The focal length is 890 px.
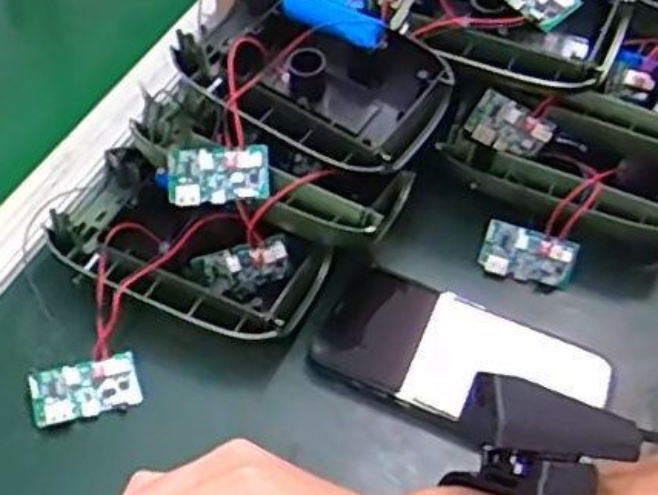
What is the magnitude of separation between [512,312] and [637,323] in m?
0.077

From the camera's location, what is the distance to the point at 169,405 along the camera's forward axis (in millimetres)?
485

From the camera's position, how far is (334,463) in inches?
18.65

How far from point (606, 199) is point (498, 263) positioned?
75mm

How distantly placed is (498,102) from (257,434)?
0.247 metres

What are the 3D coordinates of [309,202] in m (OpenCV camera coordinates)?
(-0.011, -0.025, 0.491)

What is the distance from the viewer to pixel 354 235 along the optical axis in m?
0.487

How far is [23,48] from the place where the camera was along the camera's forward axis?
1.191 m

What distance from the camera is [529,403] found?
1.167ft

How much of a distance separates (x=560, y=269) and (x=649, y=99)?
0.475 ft

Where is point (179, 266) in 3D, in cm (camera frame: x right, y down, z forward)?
(-9.0, 1.1, 52.9)

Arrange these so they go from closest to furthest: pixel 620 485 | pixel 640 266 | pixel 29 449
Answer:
1. pixel 620 485
2. pixel 29 449
3. pixel 640 266

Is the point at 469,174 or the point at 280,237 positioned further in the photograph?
the point at 469,174

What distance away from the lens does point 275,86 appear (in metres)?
0.544

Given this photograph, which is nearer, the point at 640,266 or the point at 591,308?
the point at 591,308

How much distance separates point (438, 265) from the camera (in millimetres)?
552

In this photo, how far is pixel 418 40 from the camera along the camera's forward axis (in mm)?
530

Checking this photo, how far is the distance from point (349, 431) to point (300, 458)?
31mm

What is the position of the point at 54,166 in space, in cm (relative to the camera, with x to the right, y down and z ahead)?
(-18.4, -5.4, 59.0)

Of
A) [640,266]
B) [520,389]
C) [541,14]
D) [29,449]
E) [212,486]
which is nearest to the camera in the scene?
[212,486]

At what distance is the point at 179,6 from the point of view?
1307 mm

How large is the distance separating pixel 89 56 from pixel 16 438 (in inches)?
35.87
